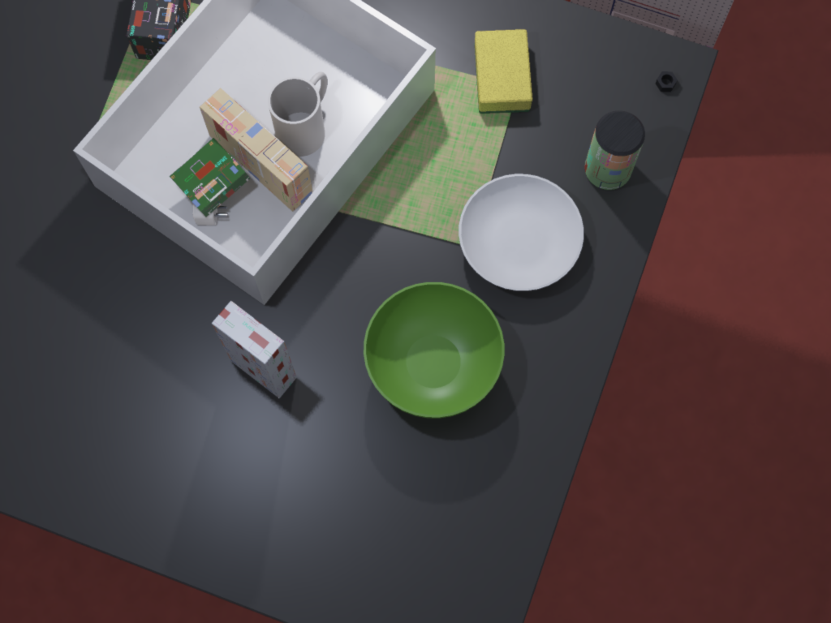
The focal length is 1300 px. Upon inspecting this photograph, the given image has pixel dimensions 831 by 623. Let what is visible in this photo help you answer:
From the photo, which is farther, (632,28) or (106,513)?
(632,28)

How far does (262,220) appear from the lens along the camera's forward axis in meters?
1.80

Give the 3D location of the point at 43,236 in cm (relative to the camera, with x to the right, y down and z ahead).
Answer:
(-51.6, -10.4, 180.4)

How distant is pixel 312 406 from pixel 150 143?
1.469 feet

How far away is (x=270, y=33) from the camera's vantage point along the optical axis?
6.210ft

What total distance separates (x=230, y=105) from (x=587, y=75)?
516 mm

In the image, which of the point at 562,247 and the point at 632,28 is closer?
the point at 562,247

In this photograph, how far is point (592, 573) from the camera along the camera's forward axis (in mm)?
2573

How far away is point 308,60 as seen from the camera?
188.0 cm

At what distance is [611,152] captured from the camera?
5.613ft

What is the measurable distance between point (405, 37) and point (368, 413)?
0.51 metres

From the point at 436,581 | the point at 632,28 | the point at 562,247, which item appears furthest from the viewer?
the point at 632,28

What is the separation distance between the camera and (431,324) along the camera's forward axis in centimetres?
175.6

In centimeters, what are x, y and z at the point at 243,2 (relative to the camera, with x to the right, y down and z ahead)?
(-24.6, -44.4, 186.7)

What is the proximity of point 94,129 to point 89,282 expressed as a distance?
21.3 centimetres

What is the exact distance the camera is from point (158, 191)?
181.8 cm

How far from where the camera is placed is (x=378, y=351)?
1.73 m
